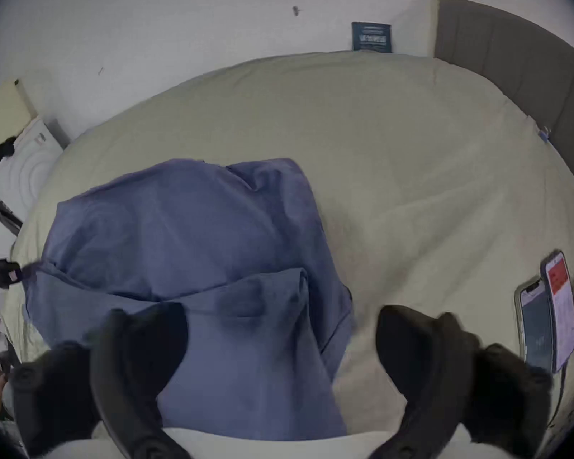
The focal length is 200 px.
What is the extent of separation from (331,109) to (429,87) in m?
0.271

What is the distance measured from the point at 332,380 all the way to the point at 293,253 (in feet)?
0.372

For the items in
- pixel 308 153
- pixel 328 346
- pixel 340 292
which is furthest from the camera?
pixel 308 153

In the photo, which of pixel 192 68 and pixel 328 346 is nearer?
pixel 328 346

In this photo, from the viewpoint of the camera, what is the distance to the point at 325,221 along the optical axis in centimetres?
19.6

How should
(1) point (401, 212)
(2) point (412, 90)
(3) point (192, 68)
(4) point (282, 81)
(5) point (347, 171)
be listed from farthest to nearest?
(3) point (192, 68) → (4) point (282, 81) → (2) point (412, 90) → (5) point (347, 171) → (1) point (401, 212)

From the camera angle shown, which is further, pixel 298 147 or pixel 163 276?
pixel 298 147

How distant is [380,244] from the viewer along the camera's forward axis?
0.176 m

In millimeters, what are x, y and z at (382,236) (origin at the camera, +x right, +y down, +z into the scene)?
(90, 8, 179)

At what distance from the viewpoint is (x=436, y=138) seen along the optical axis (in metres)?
0.224

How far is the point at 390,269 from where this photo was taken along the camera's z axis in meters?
0.164

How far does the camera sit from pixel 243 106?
346mm

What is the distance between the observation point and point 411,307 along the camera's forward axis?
5.71 inches

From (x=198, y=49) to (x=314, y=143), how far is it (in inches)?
31.36

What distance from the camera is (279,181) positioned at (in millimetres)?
184

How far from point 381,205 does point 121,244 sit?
0.302 metres

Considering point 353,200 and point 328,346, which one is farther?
point 353,200

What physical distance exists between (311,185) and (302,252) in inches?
3.12

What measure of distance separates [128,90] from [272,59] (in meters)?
0.746

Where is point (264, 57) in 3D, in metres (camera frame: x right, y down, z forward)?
(-0.082, -0.644, 0.579)

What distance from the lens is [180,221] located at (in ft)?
0.622

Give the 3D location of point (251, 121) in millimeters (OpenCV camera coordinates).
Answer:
(-60, -181, 308)

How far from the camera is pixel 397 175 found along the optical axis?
20.8 centimetres
